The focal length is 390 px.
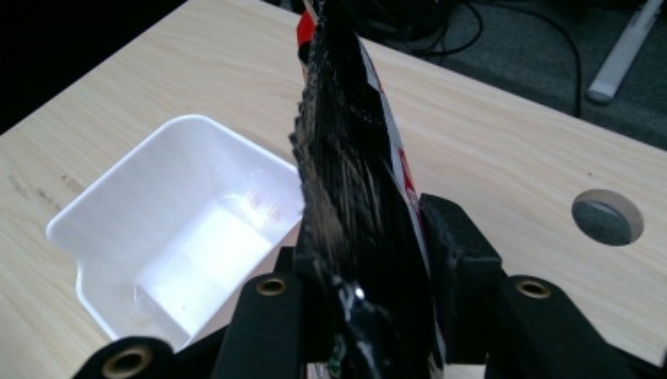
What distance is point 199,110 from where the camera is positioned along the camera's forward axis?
408 mm

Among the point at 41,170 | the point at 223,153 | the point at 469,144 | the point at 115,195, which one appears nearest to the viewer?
the point at 115,195

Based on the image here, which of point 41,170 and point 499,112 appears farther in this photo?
point 41,170

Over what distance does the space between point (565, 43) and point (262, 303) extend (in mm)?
1555

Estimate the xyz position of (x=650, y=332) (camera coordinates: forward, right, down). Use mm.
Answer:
(242, 206, 93)

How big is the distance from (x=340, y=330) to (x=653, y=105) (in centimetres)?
143.5

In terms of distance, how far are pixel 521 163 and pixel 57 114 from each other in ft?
1.596

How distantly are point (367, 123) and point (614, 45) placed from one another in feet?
5.080

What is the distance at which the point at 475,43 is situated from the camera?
1.354 m

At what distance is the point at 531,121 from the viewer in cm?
34.3

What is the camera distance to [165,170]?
0.284m

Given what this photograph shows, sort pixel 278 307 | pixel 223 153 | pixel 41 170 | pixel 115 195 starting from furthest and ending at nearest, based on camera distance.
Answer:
pixel 41 170 → pixel 223 153 → pixel 115 195 → pixel 278 307

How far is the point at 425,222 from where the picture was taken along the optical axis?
0.290 ft

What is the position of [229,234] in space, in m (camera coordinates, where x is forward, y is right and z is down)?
(0.322, -0.087, 0.038)

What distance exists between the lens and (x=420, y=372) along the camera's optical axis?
0.071 m

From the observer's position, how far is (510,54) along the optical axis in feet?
4.275

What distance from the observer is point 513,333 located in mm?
60

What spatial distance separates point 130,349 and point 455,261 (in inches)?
2.26

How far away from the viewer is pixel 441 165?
13.02 inches

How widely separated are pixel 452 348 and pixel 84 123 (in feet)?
1.532

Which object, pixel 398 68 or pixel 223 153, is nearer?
pixel 223 153

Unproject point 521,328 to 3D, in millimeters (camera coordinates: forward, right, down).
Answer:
(59, 29, 22)
